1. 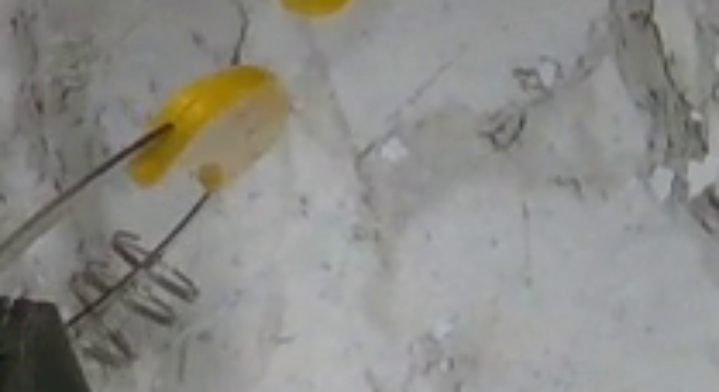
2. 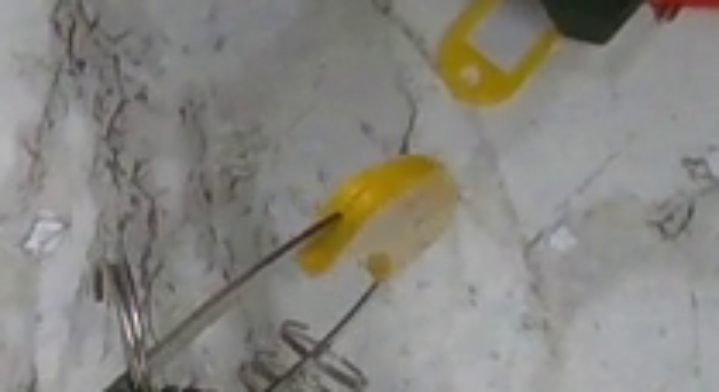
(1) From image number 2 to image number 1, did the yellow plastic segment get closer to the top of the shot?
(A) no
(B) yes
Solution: (B) yes
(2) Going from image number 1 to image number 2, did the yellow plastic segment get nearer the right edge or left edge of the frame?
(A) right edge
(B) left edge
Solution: (A) right edge
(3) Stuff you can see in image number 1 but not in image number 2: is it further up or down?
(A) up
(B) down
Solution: (B) down
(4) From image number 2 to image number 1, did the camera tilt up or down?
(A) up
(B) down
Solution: (B) down
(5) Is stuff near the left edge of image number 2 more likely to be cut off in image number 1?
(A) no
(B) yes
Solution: (B) yes
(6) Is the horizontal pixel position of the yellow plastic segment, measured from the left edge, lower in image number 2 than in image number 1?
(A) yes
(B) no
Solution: (B) no
